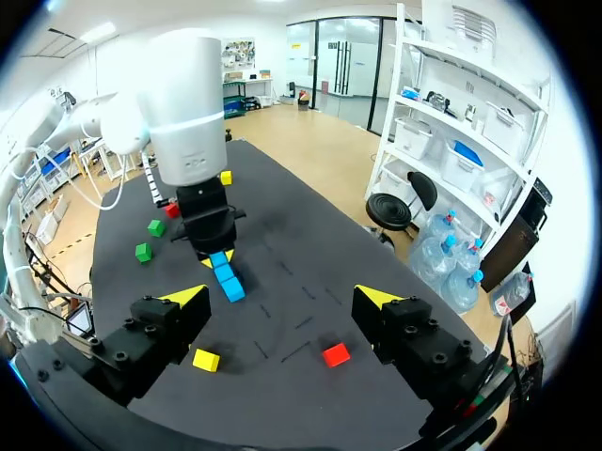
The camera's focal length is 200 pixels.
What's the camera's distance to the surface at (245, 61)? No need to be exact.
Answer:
304 centimetres
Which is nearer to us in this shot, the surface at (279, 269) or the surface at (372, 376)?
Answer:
the surface at (372, 376)
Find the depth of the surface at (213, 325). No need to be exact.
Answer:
29 centimetres
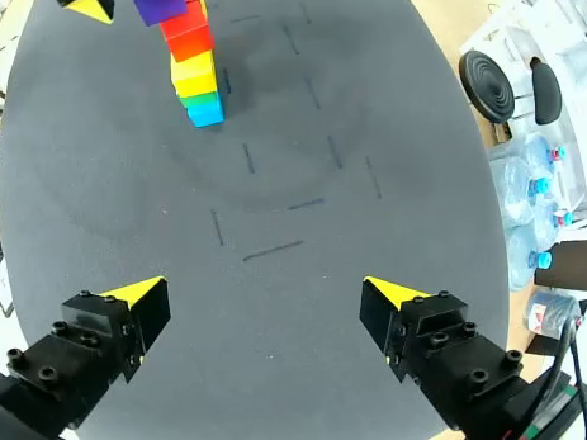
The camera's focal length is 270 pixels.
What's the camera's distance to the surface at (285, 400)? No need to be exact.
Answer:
25 centimetres
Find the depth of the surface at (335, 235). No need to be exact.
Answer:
26 centimetres
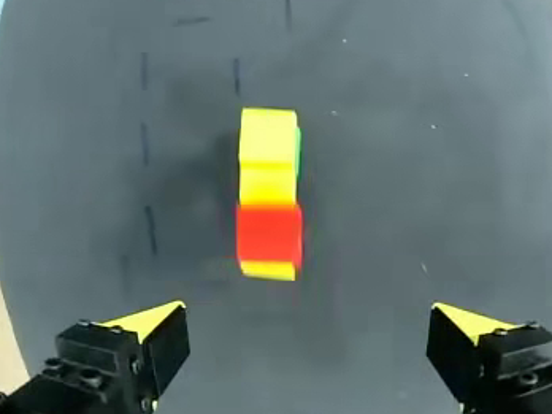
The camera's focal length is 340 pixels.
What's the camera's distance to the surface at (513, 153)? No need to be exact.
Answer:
27 centimetres
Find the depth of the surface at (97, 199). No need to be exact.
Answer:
27 centimetres
